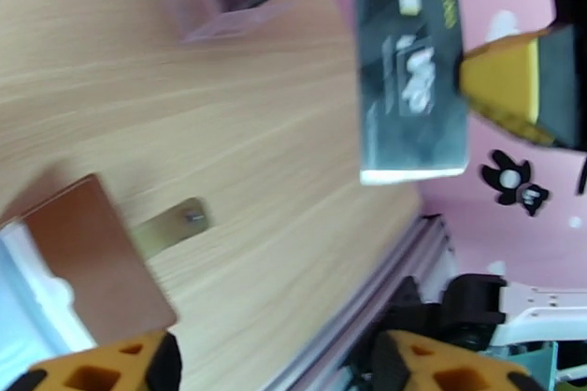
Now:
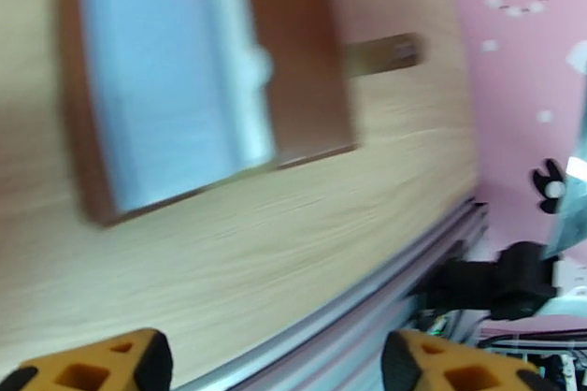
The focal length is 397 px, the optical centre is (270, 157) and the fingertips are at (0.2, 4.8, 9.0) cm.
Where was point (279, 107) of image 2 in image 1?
[88, 316]
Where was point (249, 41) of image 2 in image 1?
[44, 274]
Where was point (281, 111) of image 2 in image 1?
[93, 319]
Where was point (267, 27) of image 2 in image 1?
[55, 253]
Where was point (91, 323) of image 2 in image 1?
out of view
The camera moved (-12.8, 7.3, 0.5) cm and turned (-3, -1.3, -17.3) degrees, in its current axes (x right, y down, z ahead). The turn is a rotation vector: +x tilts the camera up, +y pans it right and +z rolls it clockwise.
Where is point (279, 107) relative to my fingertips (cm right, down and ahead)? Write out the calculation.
Same point in image 1: (88, 316)
Lens distortion: too large to triangulate
Depth by eye ≈ 20.1 cm
Right of the camera = (x - centre x) × depth / focal length = (279 - 270) × 20.1 / 397 = 0.5 cm
Down from the camera = (y - centre y) × depth / focal length = (107 - 157) × 20.1 / 397 = -2.5 cm
Offset = (right, down, depth) - fingertips = (0.5, -2.5, 20.1) - (0.2, 4.8, 9.0) = (0.3, -7.3, 11.1) cm
Between the fingers? no
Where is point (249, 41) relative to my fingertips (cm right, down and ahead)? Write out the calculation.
Same point in image 1: (44, 274)
Lens distortion: too large to triangulate
Depth by eye ≈ 19.2 cm
Right of the camera ≈ -1.1 cm
Down from the camera ≈ -5.8 cm
Offset = (right, down, depth) - fingertips = (-1.1, -5.8, 19.2) - (0.2, 4.8, 9.0) = (-1.3, -10.6, 10.2) cm
Between the fingers? no
